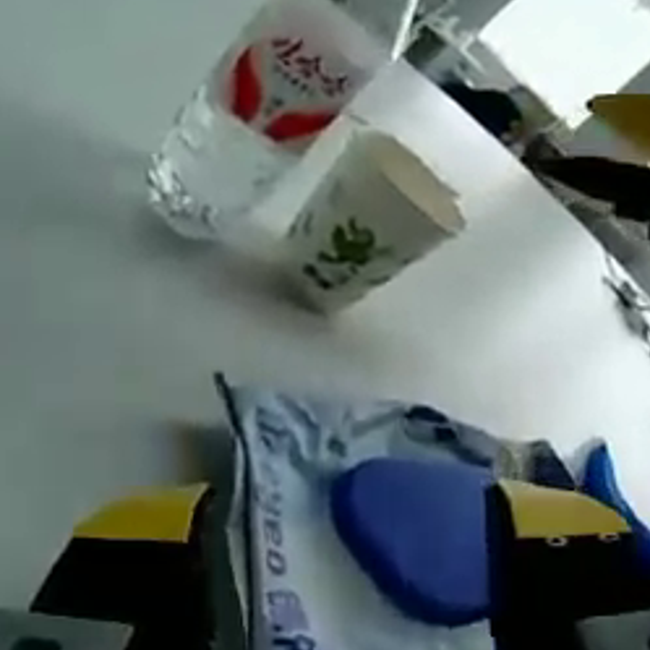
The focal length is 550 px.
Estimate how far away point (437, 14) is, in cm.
321.1
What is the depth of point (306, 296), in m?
0.283
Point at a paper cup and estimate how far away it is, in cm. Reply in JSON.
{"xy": [377, 212], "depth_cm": 25.0}
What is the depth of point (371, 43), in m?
0.204
